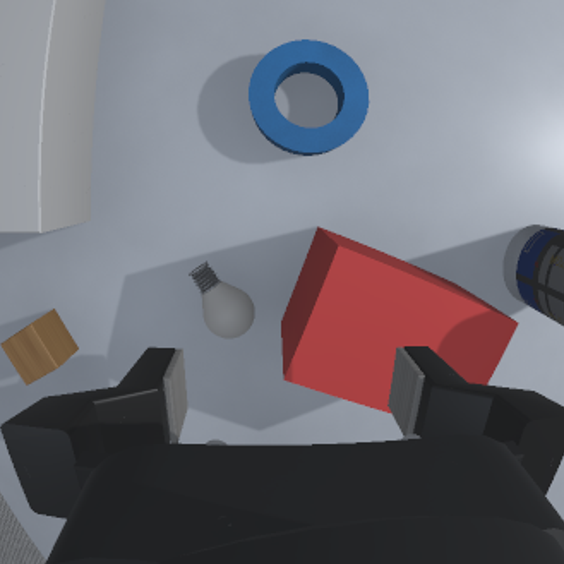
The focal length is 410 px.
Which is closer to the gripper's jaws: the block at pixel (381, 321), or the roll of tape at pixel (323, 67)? the block
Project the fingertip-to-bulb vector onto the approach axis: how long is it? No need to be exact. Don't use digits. three inches
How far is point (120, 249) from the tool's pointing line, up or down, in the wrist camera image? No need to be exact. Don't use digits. one inch up
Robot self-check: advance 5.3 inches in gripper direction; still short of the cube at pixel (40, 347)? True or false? false
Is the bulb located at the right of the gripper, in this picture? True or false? false
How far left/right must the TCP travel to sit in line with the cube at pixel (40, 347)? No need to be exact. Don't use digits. five inches left
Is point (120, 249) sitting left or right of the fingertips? left
